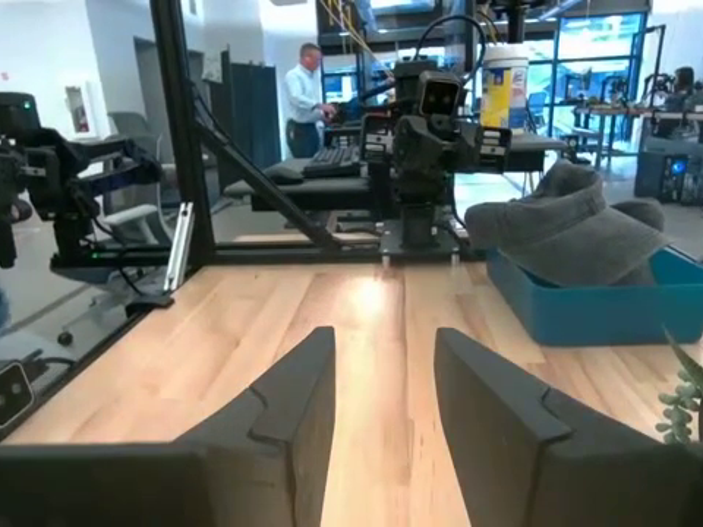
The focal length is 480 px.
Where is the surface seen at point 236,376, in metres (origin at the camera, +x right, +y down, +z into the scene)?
(-0.113, 0.112, 0.464)

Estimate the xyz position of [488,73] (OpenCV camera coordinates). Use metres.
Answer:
(0.337, -0.467, 1.169)

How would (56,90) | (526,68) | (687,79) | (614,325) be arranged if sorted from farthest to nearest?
(687,79) → (56,90) → (526,68) → (614,325)

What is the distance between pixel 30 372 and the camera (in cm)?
43.6

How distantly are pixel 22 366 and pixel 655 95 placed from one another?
5015 millimetres

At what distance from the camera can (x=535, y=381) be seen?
78 mm

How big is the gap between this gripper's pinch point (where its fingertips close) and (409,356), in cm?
38.8

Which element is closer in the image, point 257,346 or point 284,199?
point 257,346

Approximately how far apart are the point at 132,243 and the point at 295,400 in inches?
35.79

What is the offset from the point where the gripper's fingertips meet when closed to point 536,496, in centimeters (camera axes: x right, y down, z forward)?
(1.5, 1.2, -4.7)

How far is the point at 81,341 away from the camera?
589mm

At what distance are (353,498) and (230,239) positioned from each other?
700 mm

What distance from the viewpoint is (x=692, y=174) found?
3.86 m

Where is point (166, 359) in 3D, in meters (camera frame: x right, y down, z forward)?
(-0.198, 0.103, 0.503)

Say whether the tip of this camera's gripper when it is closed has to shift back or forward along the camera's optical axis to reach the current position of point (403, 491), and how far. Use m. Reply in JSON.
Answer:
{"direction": "forward", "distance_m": 0.211}

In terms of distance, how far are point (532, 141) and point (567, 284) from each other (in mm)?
673

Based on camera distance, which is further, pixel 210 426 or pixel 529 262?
pixel 529 262

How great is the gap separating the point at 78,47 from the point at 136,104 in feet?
1.82

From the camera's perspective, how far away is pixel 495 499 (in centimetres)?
7.5

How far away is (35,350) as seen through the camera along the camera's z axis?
52.5 cm

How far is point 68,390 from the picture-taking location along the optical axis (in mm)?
455

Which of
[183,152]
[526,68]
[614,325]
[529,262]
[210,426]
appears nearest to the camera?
[210,426]

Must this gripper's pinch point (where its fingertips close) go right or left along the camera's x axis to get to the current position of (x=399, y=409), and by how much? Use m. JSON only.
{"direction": "right", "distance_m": 0.031}

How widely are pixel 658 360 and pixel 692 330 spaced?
0.184ft

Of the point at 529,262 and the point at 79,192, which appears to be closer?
the point at 529,262

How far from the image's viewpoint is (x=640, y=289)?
456 mm

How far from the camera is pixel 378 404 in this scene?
16.26 inches
